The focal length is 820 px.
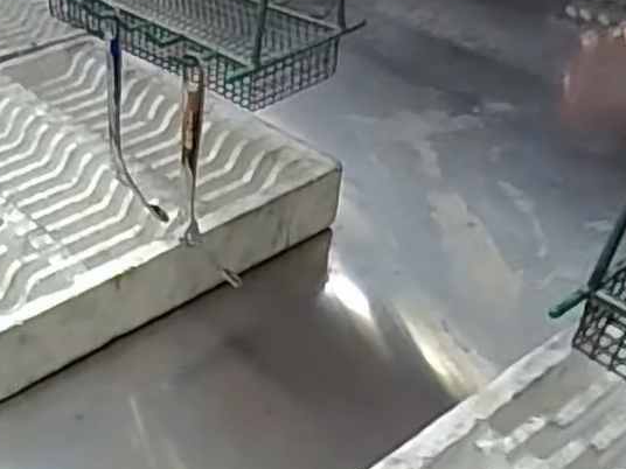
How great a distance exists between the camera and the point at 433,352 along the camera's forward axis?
0.89 metres

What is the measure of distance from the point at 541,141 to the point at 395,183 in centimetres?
23.7

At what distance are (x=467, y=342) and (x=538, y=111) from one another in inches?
21.09

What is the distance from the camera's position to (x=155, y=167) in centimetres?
101.0

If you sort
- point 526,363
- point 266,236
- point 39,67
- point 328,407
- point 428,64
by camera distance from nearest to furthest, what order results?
point 526,363 → point 328,407 → point 266,236 → point 39,67 → point 428,64

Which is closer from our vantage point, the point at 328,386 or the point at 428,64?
the point at 328,386

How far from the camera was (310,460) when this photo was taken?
753 mm

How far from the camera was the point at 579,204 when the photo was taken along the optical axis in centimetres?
110.6

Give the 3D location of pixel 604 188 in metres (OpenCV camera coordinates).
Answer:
(0.351, -0.051, 1.135)

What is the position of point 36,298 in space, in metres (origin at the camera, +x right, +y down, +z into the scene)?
(-0.275, 0.062, 0.788)

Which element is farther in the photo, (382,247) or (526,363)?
(382,247)

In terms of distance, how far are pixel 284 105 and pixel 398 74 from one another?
0.627 ft

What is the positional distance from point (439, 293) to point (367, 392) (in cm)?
18.3

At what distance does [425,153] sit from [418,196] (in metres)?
0.11

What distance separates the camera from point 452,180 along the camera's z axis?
1.14 metres

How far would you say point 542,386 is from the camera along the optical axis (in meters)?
0.73

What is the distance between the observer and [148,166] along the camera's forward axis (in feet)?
3.28

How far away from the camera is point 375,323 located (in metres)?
0.92

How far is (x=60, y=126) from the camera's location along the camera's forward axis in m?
1.04

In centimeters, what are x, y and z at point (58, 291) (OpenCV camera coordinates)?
(-25.2, 5.5, 79.0)

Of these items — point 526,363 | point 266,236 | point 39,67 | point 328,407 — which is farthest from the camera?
point 39,67

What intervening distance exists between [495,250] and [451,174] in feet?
0.51

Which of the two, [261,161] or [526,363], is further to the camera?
[261,161]
